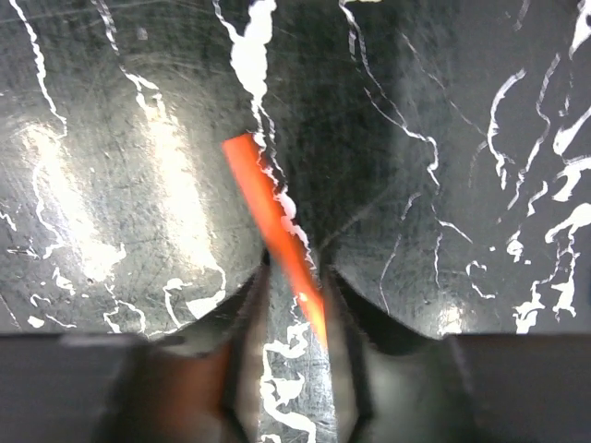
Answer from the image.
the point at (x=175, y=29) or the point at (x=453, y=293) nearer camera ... The point at (x=175, y=29)
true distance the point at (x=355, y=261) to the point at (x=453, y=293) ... 1.9 inches
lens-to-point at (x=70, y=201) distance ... 5.4 inches
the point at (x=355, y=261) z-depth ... 5.9 inches
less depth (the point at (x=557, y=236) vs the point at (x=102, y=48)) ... The point at (x=102, y=48)
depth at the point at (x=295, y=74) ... 4.6 inches
